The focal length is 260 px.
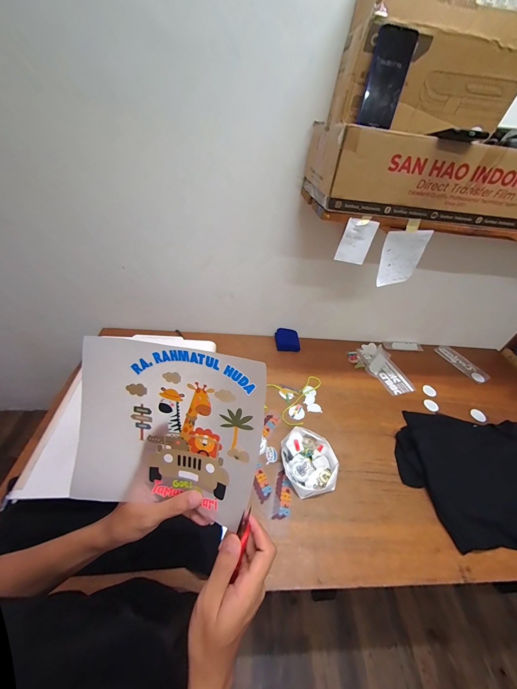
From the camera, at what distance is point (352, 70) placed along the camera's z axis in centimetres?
56.4

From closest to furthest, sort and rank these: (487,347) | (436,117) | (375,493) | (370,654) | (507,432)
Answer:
(436,117)
(375,493)
(507,432)
(370,654)
(487,347)

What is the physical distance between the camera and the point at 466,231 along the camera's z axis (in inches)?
26.12

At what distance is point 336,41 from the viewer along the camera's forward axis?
66.2 centimetres

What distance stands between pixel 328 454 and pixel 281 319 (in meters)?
0.641

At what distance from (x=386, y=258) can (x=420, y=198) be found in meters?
0.146

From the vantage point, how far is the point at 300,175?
82.8cm

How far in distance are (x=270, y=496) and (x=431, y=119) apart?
104.8 cm

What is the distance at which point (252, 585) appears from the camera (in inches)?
9.94

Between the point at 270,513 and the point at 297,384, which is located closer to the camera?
the point at 270,513

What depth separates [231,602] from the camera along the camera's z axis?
0.246m

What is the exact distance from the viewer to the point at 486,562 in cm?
70.3

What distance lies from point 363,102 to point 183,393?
27.94 inches

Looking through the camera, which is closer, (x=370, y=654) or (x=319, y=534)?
(x=319, y=534)

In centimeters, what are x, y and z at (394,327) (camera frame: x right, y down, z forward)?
(66.7, -8.1, 126.9)

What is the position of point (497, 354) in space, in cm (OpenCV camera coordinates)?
(127.9, 5.5, 138.3)

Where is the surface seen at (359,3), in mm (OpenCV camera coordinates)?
(230, -769, 583)

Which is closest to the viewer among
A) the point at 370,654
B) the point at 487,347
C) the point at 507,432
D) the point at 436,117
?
the point at 436,117

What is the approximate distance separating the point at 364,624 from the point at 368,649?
0.238 feet

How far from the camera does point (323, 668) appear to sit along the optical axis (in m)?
1.043

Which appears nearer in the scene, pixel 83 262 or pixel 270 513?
pixel 270 513

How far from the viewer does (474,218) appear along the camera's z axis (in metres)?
0.642

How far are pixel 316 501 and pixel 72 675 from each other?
64.7cm
